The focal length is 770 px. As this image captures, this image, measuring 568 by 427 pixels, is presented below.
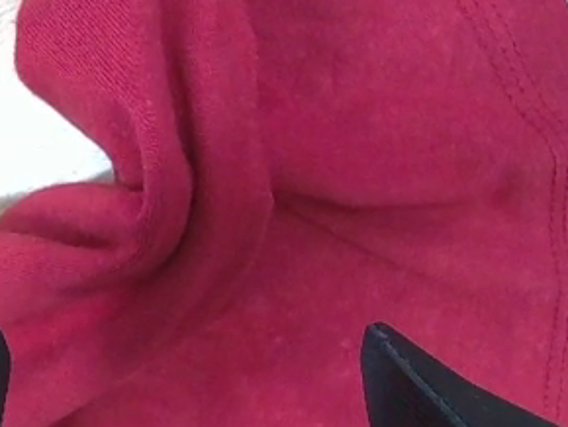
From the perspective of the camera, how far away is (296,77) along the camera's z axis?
21.8 centimetres

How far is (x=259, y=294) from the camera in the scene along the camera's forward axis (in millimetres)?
229

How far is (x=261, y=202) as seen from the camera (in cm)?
21.6

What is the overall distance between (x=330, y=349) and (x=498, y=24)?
103 mm

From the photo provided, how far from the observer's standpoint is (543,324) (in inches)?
8.87

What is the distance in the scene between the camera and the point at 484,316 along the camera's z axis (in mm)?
227

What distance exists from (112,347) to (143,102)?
0.242ft

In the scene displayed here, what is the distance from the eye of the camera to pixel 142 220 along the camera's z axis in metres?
0.209

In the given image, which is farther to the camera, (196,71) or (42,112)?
(42,112)

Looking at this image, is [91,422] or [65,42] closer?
[65,42]

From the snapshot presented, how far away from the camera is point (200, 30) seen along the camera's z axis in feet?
0.658

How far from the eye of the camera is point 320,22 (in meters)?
0.216

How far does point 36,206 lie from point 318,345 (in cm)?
9.3

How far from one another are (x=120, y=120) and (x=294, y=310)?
7.6 cm

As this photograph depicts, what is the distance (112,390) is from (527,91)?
0.490ft

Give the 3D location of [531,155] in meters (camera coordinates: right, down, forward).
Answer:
(0.067, -0.016, 0.217)

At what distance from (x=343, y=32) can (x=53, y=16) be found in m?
0.078

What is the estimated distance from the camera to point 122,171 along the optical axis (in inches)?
8.51

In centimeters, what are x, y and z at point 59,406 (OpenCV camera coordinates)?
(-6.7, 5.7, 22.1)

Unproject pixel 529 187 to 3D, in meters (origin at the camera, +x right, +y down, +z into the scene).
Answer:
(0.067, -0.007, 0.219)
